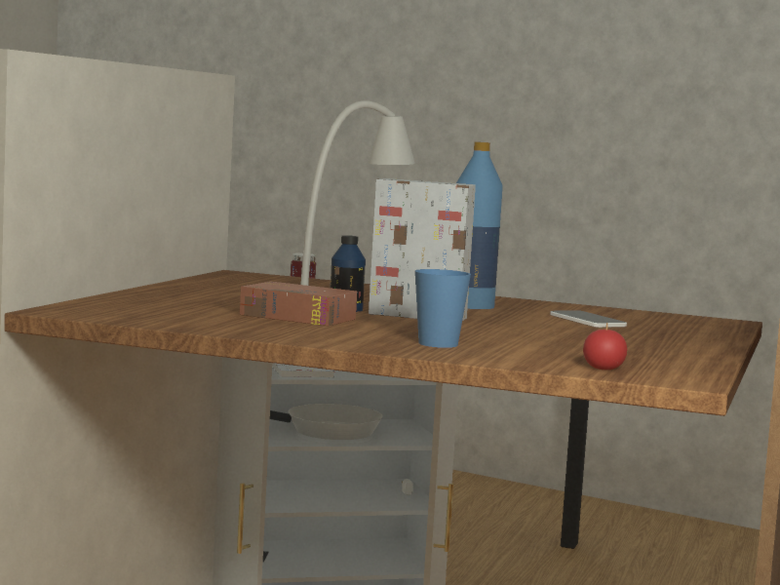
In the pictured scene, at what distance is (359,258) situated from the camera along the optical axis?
247.6cm

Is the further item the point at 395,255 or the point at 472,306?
the point at 472,306

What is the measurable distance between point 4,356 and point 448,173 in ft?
10.075

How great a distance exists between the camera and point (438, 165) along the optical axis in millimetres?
5166

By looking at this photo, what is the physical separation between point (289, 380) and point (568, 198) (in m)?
1.906

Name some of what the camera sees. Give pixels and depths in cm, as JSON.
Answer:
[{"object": "bottle", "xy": [349, 268], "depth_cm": 246.9}, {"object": "phone", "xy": [588, 319], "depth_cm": 250.6}]

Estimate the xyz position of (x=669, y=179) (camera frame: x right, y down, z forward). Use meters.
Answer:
(0.948, -0.382, 4.728)

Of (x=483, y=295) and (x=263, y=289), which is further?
(x=483, y=295)

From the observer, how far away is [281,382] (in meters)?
3.306

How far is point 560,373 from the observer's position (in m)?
1.976

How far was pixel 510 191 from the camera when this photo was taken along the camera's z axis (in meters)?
5.027

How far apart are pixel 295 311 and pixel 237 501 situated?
885mm

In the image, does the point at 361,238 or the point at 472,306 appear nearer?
the point at 472,306

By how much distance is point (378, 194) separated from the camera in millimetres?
2438

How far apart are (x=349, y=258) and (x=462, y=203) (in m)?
0.229

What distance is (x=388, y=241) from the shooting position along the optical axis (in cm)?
244.2

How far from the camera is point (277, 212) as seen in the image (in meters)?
5.543

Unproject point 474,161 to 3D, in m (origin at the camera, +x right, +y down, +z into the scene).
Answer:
(0.158, -0.245, 2.609)
